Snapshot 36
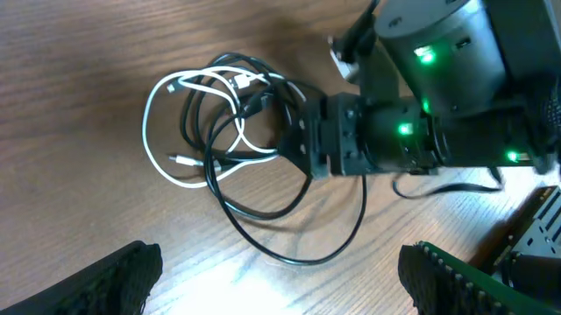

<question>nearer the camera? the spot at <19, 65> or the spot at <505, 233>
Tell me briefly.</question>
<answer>Looks like the spot at <19, 65>.</answer>
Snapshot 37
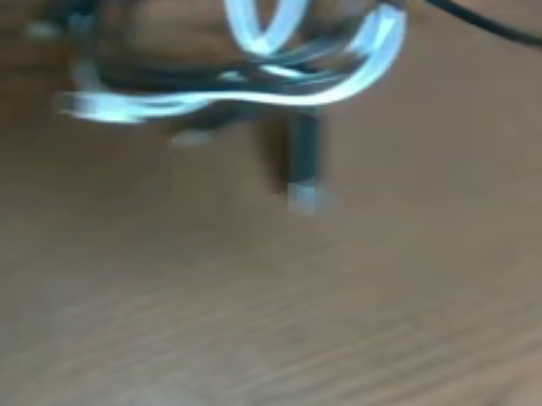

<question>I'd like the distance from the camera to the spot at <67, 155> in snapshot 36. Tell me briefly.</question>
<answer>24.9 cm from the camera.</answer>
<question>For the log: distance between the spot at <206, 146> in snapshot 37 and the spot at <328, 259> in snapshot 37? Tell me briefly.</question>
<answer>About 7.0 cm, straight-line.</answer>
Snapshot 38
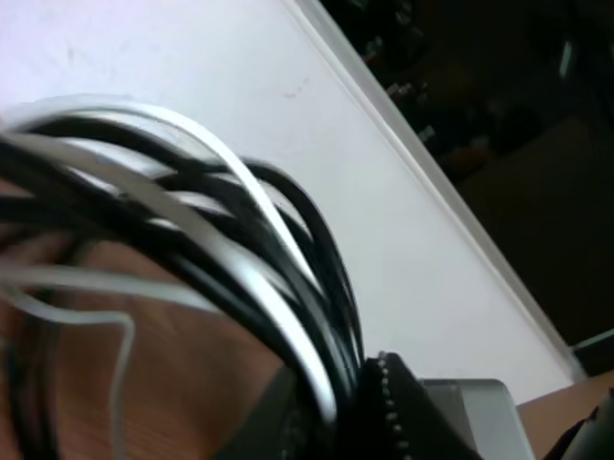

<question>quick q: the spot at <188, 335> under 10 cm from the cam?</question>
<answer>Nope</answer>
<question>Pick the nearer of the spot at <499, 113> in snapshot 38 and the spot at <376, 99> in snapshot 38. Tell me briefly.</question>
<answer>Pretty sure it's the spot at <376, 99> in snapshot 38.</answer>
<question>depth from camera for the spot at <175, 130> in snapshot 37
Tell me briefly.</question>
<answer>30.6 cm or so.</answer>
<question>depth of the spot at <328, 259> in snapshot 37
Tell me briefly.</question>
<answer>It's roughly 31.1 cm from the lens.</answer>
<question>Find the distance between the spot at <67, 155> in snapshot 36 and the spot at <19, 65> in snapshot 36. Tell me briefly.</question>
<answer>Around 9.1 cm.</answer>
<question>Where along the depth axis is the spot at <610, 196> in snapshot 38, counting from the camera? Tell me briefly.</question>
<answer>About 87.0 cm.</answer>
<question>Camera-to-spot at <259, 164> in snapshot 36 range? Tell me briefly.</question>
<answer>It's 31.3 cm away.</answer>
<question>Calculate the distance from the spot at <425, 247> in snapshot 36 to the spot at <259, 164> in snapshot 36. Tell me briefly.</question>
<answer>About 23.7 cm.</answer>
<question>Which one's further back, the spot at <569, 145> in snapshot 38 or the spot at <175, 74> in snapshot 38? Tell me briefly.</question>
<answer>Farther: the spot at <569, 145> in snapshot 38</answer>
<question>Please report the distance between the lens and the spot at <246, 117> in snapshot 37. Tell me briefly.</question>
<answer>31.7 cm or so.</answer>
